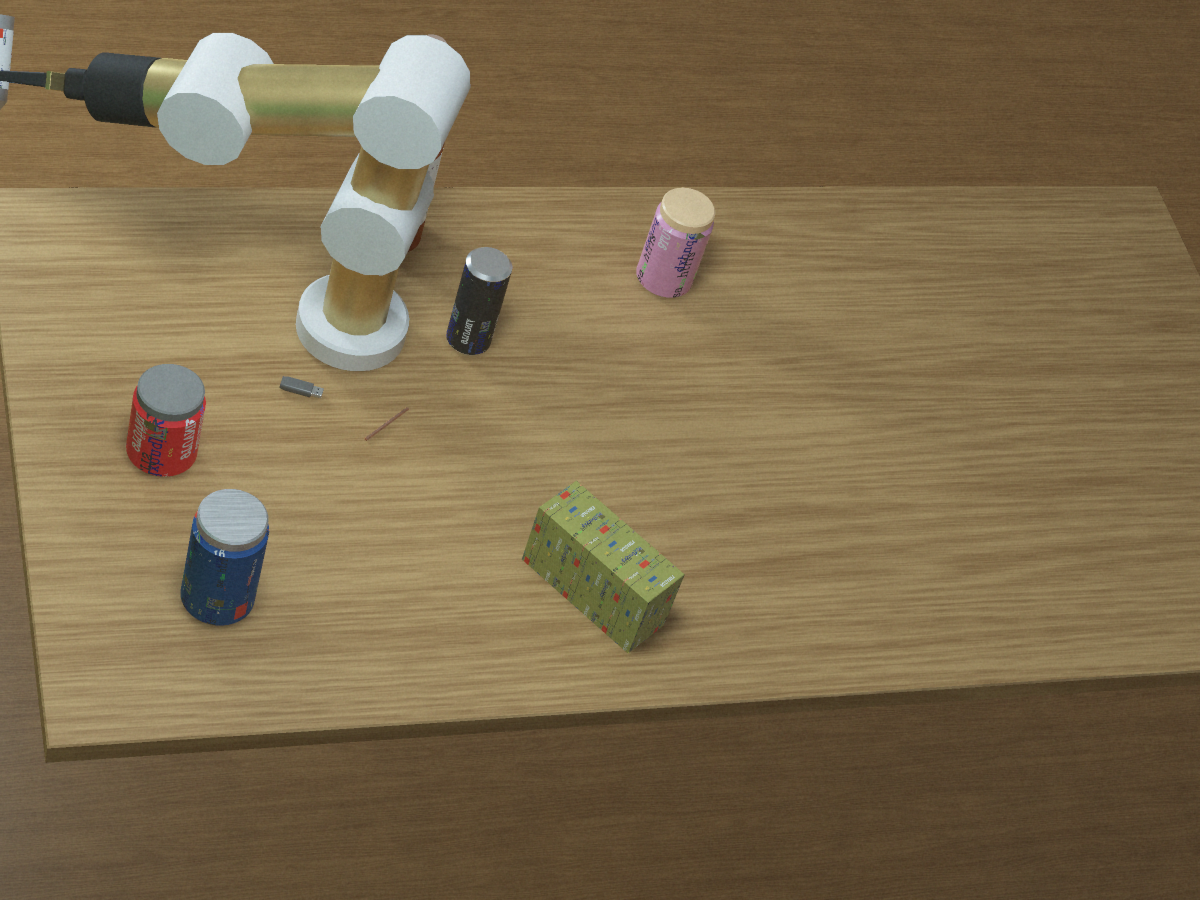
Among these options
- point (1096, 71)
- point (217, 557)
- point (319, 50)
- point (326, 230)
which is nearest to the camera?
point (217, 557)

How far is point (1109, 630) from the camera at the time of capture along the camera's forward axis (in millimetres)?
3023

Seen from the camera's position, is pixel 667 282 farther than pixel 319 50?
No

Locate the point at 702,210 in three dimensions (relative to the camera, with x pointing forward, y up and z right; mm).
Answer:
(3129, 282, 121)

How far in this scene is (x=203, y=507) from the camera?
2.666 meters

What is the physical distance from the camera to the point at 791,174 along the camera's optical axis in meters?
4.711

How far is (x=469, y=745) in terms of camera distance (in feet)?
12.410

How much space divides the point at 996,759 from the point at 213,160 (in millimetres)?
1724

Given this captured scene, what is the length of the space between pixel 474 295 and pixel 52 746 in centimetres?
72.0

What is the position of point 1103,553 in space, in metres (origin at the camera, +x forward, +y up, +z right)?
(3.097, -0.121, 0.587)

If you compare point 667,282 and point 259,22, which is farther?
point 259,22

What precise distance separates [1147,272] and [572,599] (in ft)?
3.299

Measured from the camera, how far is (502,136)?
4.606m

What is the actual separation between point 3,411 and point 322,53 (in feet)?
3.291

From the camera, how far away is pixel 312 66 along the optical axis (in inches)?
109.63

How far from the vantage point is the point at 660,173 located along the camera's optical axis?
4636 mm

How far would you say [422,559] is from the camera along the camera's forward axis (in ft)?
9.406
